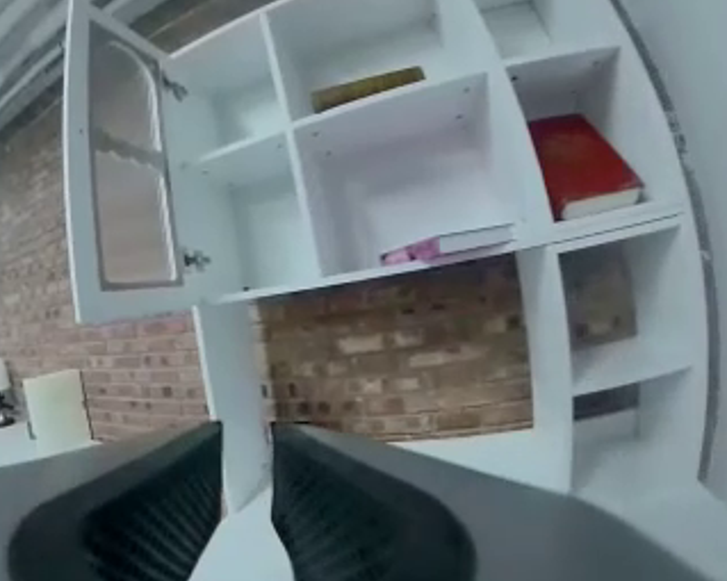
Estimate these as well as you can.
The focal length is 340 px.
pixel x=229, y=14 depth estimate: 94.2 centimetres
pixel x=352, y=276 depth estimate: 64.0 centimetres
pixel x=5, y=149 depth estimate: 116.7 centimetres
pixel x=390, y=33 depth estimate: 81.6 centimetres
